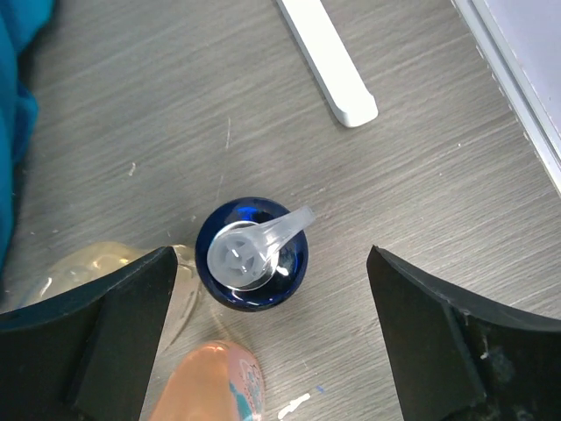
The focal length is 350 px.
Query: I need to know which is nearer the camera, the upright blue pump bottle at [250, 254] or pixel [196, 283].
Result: upright blue pump bottle at [250, 254]
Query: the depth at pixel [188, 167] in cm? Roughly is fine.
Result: 31
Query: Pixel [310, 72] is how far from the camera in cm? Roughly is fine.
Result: 31
